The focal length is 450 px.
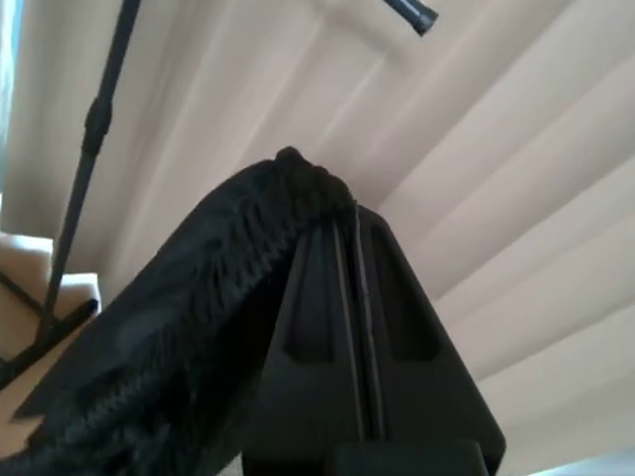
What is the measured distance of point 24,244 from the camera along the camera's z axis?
1.32 metres

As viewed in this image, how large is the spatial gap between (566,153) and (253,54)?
19.61 inches

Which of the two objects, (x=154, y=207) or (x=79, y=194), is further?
(x=154, y=207)

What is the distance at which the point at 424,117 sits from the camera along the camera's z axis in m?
0.66

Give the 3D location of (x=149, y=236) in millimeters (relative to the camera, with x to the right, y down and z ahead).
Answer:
(-406, -3, 1082)

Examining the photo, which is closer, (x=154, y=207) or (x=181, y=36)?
(x=181, y=36)

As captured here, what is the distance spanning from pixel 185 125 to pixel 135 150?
0.780 feet

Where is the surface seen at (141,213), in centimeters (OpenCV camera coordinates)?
(-40.0, -5.7, 101.4)

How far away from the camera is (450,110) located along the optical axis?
2.079ft

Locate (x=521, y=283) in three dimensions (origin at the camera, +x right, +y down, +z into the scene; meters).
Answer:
(0.330, 0.074, 0.737)

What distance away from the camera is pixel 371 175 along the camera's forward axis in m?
0.75

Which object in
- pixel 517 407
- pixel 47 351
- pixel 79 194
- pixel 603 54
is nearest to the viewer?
pixel 603 54

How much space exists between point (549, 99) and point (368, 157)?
268 millimetres

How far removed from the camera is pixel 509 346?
818 mm

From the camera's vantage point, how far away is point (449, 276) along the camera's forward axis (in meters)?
0.79

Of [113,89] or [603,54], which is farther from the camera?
[113,89]

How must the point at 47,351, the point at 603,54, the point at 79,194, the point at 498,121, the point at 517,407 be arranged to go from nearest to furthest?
the point at 603,54, the point at 498,121, the point at 79,194, the point at 517,407, the point at 47,351

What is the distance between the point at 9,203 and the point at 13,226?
0.10 m

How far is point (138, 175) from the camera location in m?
1.00

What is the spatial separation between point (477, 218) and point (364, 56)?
300mm

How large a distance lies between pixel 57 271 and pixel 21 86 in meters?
0.41

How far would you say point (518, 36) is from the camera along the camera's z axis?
1.826ft

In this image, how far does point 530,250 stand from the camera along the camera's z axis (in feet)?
2.29
